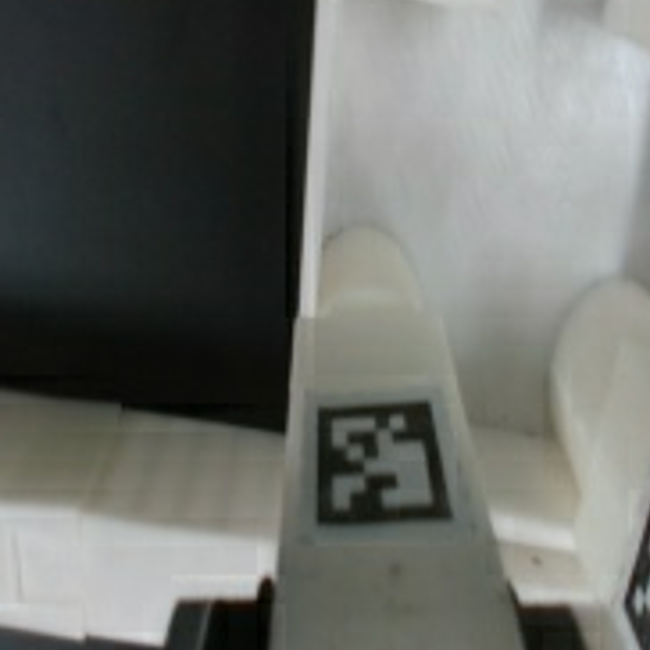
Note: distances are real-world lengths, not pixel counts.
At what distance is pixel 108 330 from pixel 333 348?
0.284 feet

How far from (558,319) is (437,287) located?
34 mm

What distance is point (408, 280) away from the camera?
14.1cm

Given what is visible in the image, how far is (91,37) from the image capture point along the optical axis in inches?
5.55

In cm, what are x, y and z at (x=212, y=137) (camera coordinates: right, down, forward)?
(-2.9, -2.7, 14.6)

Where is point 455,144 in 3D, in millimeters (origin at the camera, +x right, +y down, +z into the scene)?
(33, -26, 142)

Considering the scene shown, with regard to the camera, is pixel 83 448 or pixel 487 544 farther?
pixel 83 448

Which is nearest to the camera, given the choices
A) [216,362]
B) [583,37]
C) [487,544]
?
[487,544]

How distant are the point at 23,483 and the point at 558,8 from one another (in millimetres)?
146

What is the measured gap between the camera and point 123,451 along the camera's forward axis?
15.4 centimetres

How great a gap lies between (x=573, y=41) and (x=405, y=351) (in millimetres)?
74

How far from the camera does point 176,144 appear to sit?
0.479 ft

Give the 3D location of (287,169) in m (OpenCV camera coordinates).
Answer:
(-0.010, -0.023, 0.147)

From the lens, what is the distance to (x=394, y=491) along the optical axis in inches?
3.02

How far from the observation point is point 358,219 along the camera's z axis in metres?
0.15

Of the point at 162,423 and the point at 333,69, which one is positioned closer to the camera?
the point at 333,69

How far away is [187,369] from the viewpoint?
0.16 m

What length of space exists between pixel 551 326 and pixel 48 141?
0.13 meters

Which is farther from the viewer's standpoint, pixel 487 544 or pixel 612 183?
pixel 612 183

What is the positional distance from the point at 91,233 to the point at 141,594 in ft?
0.18

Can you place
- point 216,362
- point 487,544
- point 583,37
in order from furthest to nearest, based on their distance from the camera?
1. point 216,362
2. point 583,37
3. point 487,544

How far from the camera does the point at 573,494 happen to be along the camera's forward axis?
0.14 metres

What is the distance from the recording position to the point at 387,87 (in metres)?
0.14
